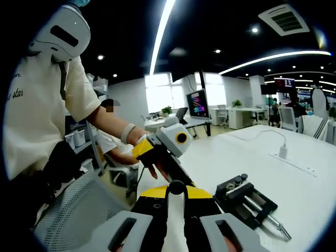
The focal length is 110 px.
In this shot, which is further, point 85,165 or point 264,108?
point 264,108

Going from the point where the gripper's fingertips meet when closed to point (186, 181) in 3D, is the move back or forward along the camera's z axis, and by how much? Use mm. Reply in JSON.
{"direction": "forward", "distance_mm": 90}

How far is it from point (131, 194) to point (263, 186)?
1268 millimetres

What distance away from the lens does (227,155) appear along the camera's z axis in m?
0.47

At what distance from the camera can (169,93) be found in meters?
4.38

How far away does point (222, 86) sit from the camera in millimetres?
4565

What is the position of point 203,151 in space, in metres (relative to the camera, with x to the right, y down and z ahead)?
(0.152, 0.094, 0.567)

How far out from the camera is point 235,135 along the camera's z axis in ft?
2.40

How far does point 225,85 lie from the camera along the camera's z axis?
4.53 metres

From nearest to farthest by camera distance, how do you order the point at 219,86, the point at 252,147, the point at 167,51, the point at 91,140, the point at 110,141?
the point at 252,147 → the point at 110,141 → the point at 91,140 → the point at 167,51 → the point at 219,86

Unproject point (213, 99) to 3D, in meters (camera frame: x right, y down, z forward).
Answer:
(1.752, -1.518, 4.574)

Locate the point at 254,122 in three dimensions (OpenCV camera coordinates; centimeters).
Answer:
(307.4, -42.4, 344.9)

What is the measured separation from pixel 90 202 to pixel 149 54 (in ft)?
11.67

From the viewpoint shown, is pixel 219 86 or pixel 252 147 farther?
pixel 219 86

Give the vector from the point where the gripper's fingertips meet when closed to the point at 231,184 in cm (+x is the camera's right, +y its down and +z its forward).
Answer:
(13.4, 6.0, 9.7)

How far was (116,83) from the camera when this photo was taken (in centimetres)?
380.8

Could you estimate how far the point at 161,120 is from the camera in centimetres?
246.0

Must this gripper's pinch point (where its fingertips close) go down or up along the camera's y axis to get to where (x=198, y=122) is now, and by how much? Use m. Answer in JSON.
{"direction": "up", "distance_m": 0.147}

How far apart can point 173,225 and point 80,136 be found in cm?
187.8

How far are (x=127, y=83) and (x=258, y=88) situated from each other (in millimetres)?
5552

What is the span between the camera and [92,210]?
0.460 ft

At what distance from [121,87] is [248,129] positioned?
4.52 m

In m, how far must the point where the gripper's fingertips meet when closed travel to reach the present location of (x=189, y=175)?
0.27

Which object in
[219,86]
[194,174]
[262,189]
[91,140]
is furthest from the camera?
[219,86]

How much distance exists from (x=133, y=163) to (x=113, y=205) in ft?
2.34

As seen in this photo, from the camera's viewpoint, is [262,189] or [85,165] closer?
[262,189]

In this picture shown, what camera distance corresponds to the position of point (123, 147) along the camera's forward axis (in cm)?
92.0
